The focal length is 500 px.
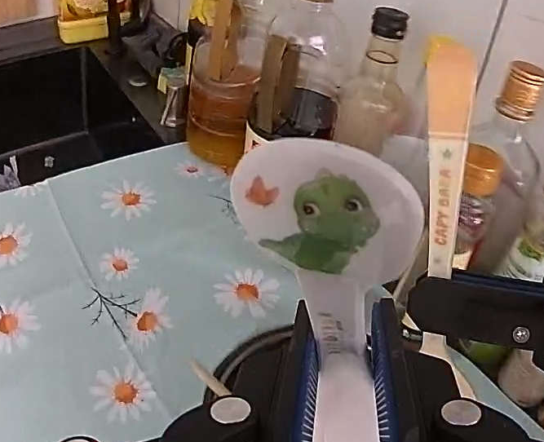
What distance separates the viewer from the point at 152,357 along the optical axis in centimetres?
40.8

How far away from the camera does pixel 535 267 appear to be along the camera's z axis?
353mm

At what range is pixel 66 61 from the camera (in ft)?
2.86

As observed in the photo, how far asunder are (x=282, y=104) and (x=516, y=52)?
0.759 ft

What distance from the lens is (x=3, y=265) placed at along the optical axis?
0.46 meters

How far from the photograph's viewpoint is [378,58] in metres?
0.42

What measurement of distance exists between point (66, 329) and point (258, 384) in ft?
1.23

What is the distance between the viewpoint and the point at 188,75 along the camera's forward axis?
2.225ft

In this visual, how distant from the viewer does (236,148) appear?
23.54 inches

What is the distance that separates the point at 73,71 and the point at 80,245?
53.5 centimetres

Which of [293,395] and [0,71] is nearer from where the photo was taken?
[293,395]

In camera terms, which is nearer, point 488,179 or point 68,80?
point 488,179

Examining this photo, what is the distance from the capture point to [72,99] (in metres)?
0.92

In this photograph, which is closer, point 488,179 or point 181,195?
point 488,179

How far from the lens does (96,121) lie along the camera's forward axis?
3.078 feet

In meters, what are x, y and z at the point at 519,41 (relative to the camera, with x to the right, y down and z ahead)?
(0.198, -0.146, 0.355)

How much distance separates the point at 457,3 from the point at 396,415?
0.41 meters

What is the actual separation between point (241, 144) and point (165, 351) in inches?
10.86

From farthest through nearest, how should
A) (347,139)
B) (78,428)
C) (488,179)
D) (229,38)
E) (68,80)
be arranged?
1. (68,80)
2. (229,38)
3. (347,139)
4. (78,428)
5. (488,179)

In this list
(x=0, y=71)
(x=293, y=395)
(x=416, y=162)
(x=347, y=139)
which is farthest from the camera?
(x=0, y=71)

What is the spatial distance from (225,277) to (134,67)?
492mm

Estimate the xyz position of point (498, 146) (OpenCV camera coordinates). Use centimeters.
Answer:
(17.0, -5.6, 35.0)

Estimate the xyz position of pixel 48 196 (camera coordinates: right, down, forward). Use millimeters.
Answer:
(-260, -24, 544)
